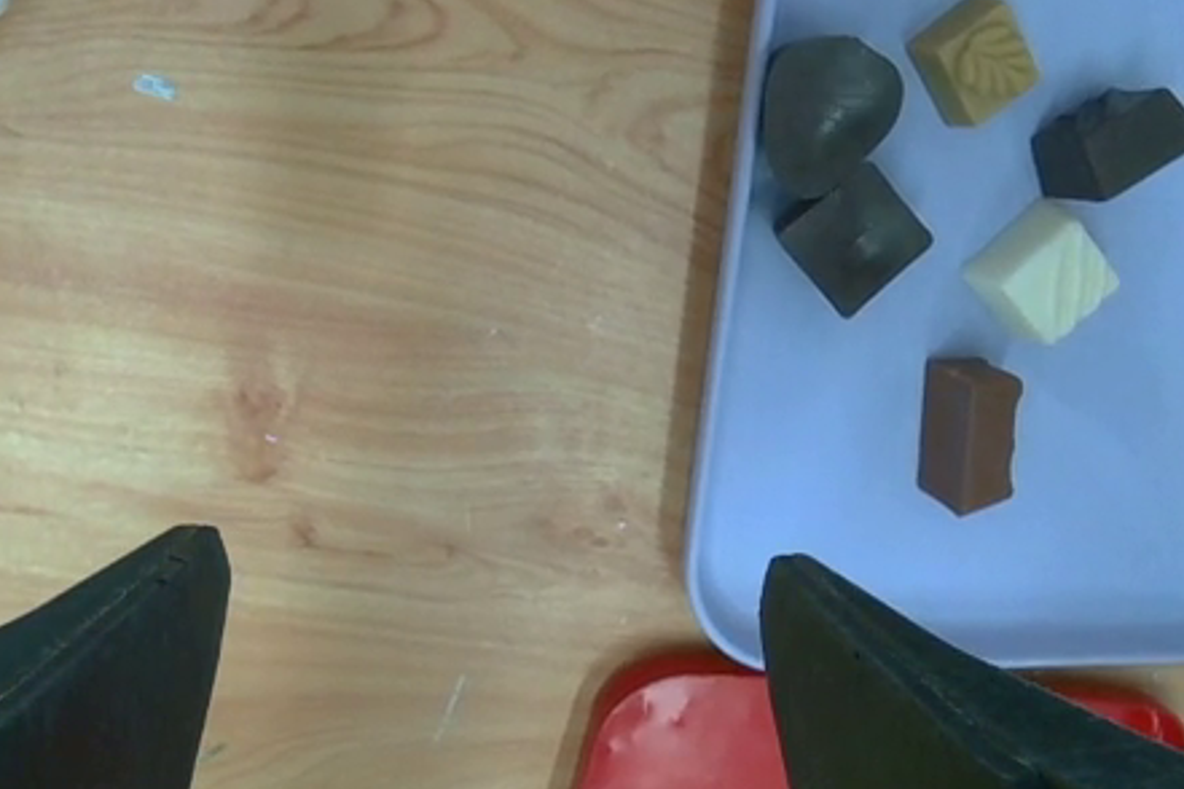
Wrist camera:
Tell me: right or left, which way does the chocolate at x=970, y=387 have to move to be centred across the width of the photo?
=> left
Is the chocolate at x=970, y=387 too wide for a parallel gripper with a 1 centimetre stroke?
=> Yes.
